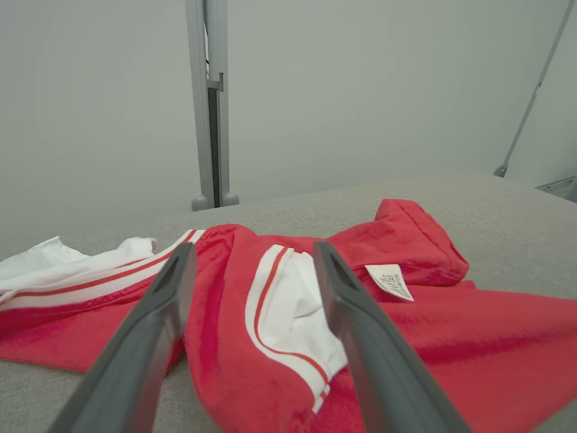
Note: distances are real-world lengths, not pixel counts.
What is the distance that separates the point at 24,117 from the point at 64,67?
112 mm

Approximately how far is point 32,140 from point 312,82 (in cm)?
56.9

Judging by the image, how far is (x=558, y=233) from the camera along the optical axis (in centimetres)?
37.3

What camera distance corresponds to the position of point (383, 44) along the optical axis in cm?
71.3

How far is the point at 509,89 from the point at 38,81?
122.8 centimetres

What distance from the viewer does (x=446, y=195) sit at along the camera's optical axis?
1.518 ft

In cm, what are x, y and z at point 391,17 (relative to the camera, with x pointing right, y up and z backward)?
(23.0, 44.7, -69.0)

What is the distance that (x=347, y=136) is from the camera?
79.1 cm

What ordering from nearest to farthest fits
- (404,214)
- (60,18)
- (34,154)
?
(404,214), (60,18), (34,154)

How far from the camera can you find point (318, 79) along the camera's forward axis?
68.2cm

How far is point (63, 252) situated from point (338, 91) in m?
0.66

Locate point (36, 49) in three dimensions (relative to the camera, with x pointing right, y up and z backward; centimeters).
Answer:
(-40.4, 27.2, -43.6)

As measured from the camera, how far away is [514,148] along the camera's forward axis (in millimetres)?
1102

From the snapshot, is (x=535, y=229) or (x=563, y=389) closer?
(x=563, y=389)

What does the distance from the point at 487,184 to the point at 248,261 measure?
1.609ft

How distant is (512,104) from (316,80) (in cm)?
73.8

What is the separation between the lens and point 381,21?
68.4 centimetres

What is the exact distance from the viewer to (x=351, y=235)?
0.931ft

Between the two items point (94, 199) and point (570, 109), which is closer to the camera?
point (94, 199)

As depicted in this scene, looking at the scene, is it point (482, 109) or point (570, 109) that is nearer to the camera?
point (482, 109)

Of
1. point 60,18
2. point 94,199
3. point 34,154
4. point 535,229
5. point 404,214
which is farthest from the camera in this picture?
point 94,199

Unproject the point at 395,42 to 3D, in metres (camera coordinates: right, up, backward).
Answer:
(0.250, 0.407, -0.722)

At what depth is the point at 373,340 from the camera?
0.231ft
